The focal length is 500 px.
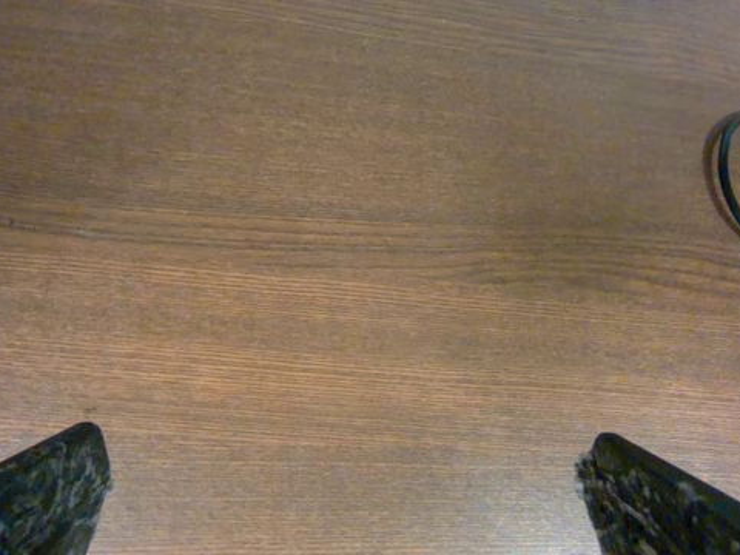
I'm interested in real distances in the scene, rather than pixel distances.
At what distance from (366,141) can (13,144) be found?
217 millimetres

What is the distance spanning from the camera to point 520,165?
342 mm

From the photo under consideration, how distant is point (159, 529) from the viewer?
0.849ft

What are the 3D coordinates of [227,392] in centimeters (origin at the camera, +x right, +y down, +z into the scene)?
(-8.1, 6.5, 28.0)

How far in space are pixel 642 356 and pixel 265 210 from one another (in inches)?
10.04

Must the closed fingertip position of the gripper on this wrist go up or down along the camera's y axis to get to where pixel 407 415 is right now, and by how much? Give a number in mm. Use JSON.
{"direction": "down", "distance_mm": 46}

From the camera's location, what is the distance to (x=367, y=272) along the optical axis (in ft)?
1.013

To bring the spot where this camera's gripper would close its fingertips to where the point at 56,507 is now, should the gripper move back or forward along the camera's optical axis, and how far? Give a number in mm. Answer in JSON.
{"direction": "back", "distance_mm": 18}

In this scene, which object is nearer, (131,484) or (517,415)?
(131,484)

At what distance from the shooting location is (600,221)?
1.118 feet

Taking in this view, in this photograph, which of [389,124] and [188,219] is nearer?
[188,219]

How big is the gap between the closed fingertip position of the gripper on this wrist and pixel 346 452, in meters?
0.198

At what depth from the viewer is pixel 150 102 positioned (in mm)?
315

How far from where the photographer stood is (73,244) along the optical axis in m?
0.287

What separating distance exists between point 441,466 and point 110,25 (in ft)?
1.148

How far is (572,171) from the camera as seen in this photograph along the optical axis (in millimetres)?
347

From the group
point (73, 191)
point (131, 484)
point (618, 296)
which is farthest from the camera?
point (618, 296)

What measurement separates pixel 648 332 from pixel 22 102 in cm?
42.2

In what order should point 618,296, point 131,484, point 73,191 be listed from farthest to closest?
point 618,296, point 73,191, point 131,484

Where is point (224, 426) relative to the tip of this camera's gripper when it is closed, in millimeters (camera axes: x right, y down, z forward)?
(-78, 49, 181)

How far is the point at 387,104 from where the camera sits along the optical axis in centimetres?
33.9

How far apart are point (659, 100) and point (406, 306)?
0.251 meters

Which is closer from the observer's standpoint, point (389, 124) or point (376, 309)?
point (376, 309)

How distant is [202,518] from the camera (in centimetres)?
26.3

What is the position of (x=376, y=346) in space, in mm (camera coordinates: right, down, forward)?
(4, 41, 299)

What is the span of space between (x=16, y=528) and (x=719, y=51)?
502 mm

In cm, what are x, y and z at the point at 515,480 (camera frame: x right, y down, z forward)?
(8.4, 11.8, 29.1)
